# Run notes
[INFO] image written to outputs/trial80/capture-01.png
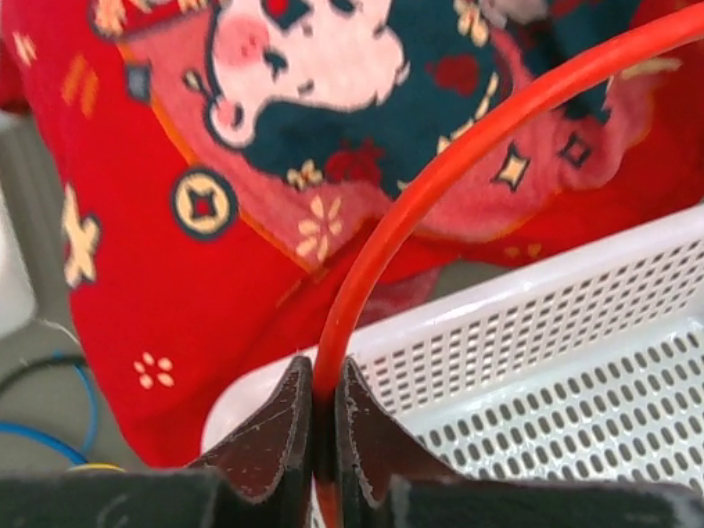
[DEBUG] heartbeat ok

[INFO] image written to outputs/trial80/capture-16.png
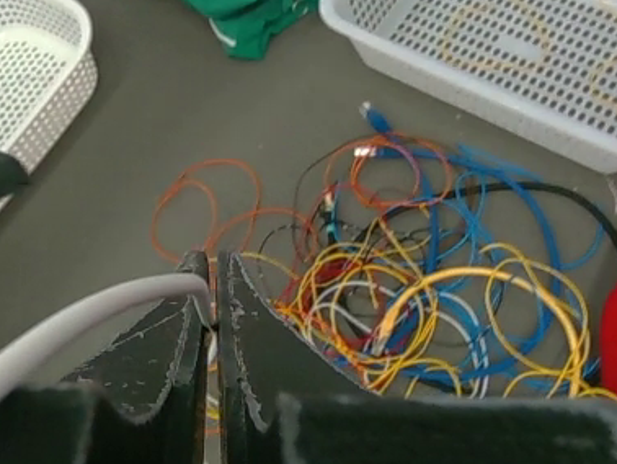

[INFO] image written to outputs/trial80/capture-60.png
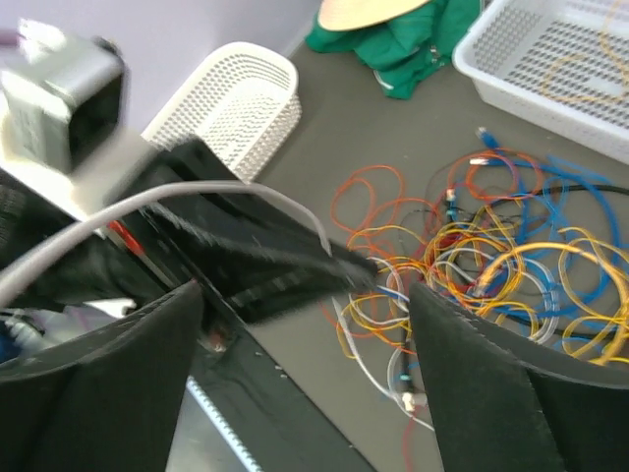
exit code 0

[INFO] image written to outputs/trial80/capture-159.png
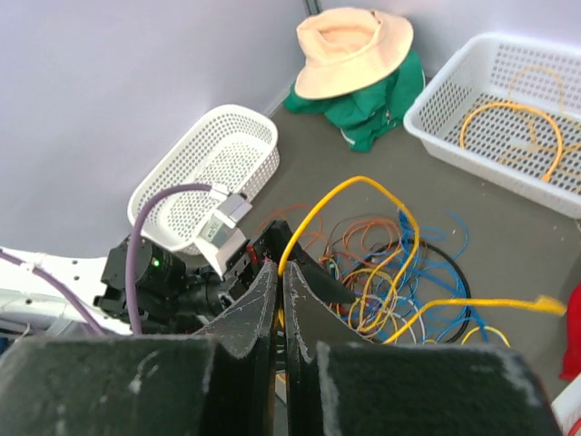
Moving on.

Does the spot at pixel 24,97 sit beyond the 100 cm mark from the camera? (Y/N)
N.

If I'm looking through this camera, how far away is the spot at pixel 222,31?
77.6 cm.

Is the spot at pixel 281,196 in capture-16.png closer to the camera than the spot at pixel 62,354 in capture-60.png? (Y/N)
N.

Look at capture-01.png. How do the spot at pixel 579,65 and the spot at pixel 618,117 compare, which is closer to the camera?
The spot at pixel 579,65.

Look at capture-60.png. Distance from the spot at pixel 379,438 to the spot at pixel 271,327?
22.0 cm.

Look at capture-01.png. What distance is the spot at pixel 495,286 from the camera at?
27.2 cm.

